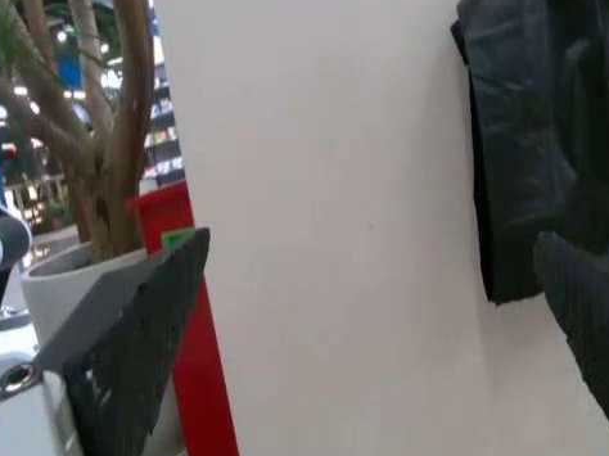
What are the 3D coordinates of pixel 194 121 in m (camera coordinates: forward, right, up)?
(0.645, -0.164, 0.119)

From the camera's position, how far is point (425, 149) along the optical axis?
1.987 feet

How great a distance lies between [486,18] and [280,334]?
0.454 meters

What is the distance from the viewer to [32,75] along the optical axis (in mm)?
999

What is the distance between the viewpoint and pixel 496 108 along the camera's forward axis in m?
0.508

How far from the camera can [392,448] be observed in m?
0.686

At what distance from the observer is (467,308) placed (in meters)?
0.634

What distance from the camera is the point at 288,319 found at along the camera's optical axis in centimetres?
67.4

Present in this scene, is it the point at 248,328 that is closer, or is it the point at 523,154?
the point at 523,154

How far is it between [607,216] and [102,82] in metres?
1.077

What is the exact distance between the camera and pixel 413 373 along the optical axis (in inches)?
26.03

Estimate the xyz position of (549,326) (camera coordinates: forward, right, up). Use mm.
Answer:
(620, 384, -117)

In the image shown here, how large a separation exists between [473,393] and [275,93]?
474 mm

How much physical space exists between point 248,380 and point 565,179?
0.530 m

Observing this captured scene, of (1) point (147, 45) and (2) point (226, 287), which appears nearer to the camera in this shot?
(2) point (226, 287)

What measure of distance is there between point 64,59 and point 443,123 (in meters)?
0.887

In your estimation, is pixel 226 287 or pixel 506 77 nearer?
pixel 506 77

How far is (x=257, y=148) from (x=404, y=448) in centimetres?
44.2

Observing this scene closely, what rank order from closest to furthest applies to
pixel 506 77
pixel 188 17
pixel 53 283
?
pixel 506 77 → pixel 188 17 → pixel 53 283

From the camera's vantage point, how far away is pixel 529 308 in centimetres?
61.9

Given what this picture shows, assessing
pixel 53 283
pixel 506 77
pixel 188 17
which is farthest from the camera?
pixel 53 283

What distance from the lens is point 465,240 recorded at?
0.618 m

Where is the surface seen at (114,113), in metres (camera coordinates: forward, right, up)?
(1.059, -0.460, 0.208)
